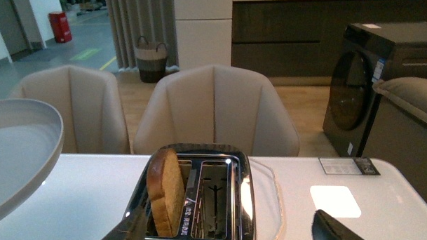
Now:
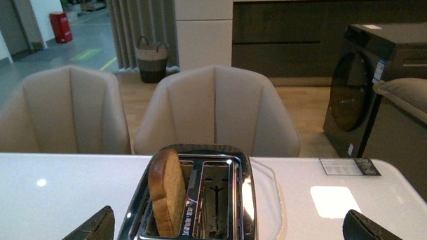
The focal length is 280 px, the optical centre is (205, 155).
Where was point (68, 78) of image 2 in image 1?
[67, 78]
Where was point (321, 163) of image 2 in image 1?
[320, 163]
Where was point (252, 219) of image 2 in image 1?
[250, 218]
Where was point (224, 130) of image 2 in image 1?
[223, 129]
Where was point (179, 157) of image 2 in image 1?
[178, 157]
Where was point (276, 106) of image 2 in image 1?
[275, 105]
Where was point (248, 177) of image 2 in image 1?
[247, 177]
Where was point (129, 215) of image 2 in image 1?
[128, 214]
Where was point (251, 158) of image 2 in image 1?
[250, 158]
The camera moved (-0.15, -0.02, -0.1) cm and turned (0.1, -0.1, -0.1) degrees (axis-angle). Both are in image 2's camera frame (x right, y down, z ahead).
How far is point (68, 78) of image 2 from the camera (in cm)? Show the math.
In image 1: (67, 78)
Lens distortion: small
Without the rotation = (67, 78) rotated by (-0.1, 0.1, 0.1) degrees = (68, 78)
Disparity in x = 68 - 68 = 0 px, too small to triangulate
Estimated depth: about 93.3 cm
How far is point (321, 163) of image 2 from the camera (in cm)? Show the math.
In image 1: (320, 163)
Lens distortion: small
Without the rotation = (320, 163) rotated by (-0.1, 0.1, 0.1) degrees = (321, 164)
Disparity in y = 164 - 163 = 1 px, too small to triangulate
Estimated depth: about 73.6 cm
